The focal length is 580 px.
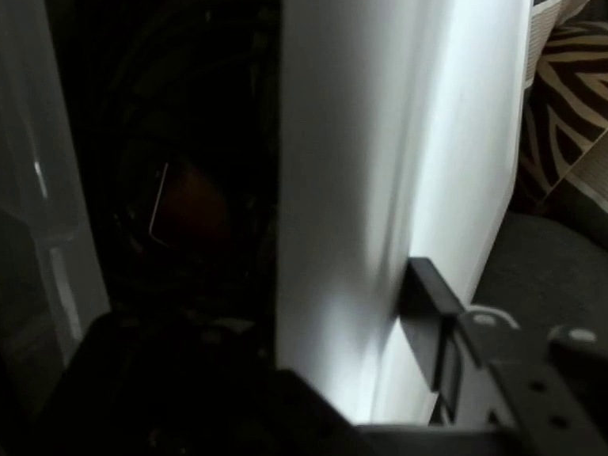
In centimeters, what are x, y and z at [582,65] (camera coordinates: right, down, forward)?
(33.8, -19.9, 74.2)

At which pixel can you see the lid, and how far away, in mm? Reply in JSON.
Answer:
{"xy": [343, 145], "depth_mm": 131}

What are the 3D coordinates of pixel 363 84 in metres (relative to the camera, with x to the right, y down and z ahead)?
(0.013, -0.031, 0.128)

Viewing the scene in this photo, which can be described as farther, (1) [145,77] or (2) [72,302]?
(1) [145,77]

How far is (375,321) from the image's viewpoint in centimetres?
15.3

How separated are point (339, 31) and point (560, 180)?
69.6 centimetres

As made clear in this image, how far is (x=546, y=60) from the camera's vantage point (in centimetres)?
77.0

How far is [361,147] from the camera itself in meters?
0.13

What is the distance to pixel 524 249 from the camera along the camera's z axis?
2.067ft

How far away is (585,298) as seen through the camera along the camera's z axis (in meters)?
0.58

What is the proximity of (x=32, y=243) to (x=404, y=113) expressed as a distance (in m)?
0.10

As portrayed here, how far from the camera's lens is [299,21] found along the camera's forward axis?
0.393 ft

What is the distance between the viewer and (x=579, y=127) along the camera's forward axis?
0.72 meters

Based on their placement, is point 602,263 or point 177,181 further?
point 602,263

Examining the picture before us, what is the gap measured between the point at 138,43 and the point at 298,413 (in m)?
0.29

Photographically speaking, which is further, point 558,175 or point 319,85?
point 558,175

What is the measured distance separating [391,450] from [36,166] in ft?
0.37

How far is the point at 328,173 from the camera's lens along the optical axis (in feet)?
0.43
